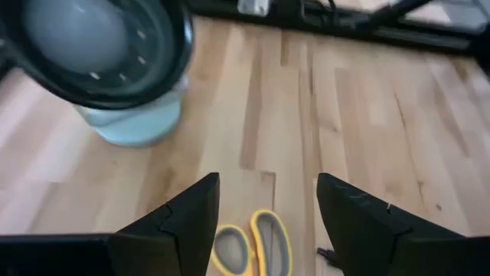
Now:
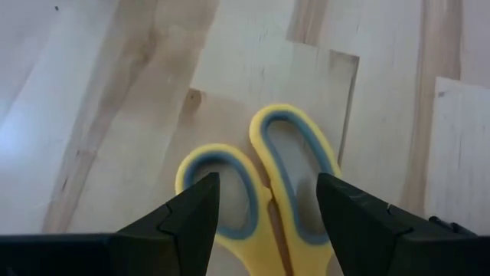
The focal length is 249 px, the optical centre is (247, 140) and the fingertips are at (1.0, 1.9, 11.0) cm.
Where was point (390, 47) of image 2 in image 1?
[289, 167]
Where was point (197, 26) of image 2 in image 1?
[193, 165]
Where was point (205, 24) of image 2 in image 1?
[197, 163]
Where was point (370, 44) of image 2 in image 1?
[280, 164]
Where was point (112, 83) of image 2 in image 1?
[151, 201]
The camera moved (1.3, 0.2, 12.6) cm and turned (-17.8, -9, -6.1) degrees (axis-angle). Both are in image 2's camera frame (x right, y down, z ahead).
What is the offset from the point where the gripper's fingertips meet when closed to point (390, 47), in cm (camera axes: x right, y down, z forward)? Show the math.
Match in image 1: (289, 167)
Lens distortion: small
Corrected for the turn = (289, 167) rotated by (17.8, 9, 6.1) degrees = (333, 95)
Shift in x = 333 − 390 = -57 px
Pixels from centre = 333 − 247 = 86 px
Depth = (focal length × move right − pixels from centre × move ahead) / shift = (249 × 1.3 − 86 × 12.6) / (-57) = (323.7 − 1083.6) / (-57) = -759.9 / (-57) = 13.3 cm
Right of the camera ≈ 7.8 cm
Down from the camera ≈ -5.0 cm
Offset = (right, down, depth) − fingertips = (7.8, -5.0, 13.3) − (1.0, 1.9, 11.0) = (6.8, -6.9, 2.3) cm
Is that point where the fingertips would close? no
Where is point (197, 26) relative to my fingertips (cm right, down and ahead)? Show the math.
Match in image 1: (193, 165)
Lens distortion: small
Corrected for the turn = (193, 165) rotated by (17.8, 9, 6.1) degrees = (234, 83)
Shift in y = 83 − 26 = 57 px
Pixels from centre = 83 − 140 = -57 px
Depth = (focal length × move down − pixels from centre × move ahead) / shift = (249 × 0.2 − (-57) × 12.6) / 57 = (49.8 − (-718.2)) / 57 = 768 / 57 = 13.5 cm
Right of the camera = (x − centre x) × depth / focal length = (197 − 247) × 13.5 / 249 = -2.7 cm
Down from the camera = (y − centre y) × depth / focal length = (26 − 140) × 13.5 / 249 = -6.2 cm
Offset = (right, down, depth) − fingertips = (-2.7, -6.2, 13.5) − (1.0, 1.9, 11.0) = (-3.7, -8.1, 2.5) cm
Is that point where the fingertips would close? no
